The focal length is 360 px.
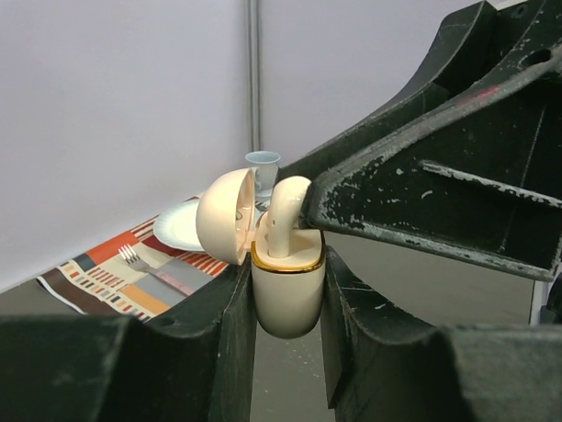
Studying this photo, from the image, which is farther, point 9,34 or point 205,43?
point 205,43

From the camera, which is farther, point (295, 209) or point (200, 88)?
point (200, 88)

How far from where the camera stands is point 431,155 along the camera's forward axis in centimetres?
10.2

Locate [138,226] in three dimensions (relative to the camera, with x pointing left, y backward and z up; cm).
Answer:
(29.3, -73.9, -3.2)

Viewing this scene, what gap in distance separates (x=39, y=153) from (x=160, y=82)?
0.895ft

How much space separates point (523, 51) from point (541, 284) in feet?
2.121

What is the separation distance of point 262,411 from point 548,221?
0.386 metres

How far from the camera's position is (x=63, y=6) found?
0.566m

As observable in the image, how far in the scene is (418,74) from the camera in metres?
0.144

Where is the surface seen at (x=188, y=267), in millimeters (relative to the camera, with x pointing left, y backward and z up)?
(163, -638, -99)

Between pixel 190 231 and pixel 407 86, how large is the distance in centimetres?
62.5

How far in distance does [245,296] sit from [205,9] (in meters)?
0.838

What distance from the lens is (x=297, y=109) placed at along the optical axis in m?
0.916

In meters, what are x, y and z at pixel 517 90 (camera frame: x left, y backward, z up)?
(-0.069, -0.102, 0.035)

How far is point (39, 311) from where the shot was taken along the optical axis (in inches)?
21.32

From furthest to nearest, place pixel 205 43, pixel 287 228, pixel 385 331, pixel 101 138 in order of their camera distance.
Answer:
1. pixel 205 43
2. pixel 101 138
3. pixel 287 228
4. pixel 385 331

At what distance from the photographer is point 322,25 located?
79.6 centimetres

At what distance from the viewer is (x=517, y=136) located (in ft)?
0.369

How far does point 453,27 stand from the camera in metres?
0.148

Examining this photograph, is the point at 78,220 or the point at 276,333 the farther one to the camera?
the point at 78,220

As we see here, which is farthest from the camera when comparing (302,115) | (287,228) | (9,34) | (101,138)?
(302,115)

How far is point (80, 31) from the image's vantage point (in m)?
0.596

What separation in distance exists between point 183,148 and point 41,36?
1.124 feet
